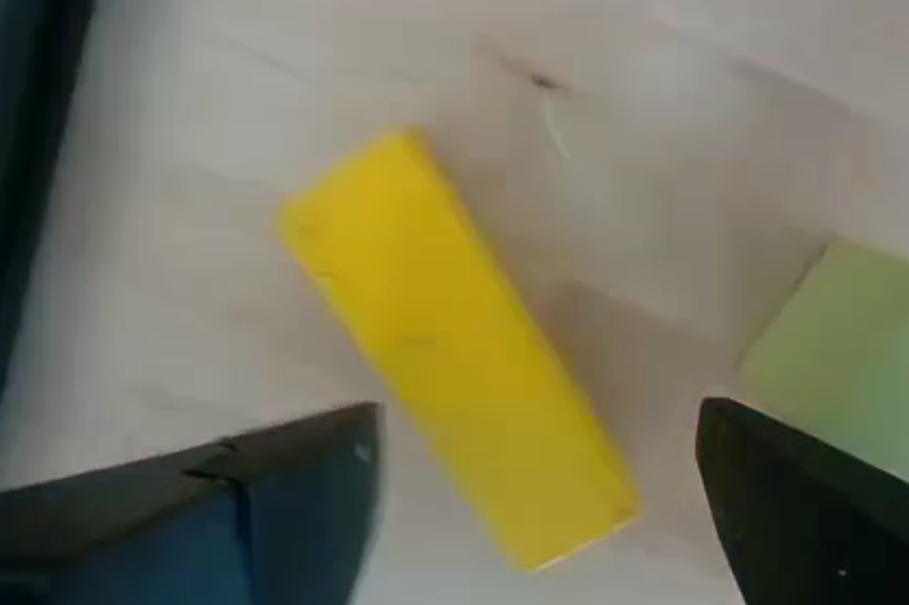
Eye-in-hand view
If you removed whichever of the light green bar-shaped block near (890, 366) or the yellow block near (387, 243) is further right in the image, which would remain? the yellow block
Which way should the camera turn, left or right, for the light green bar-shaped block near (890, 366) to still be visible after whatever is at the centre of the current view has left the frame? right
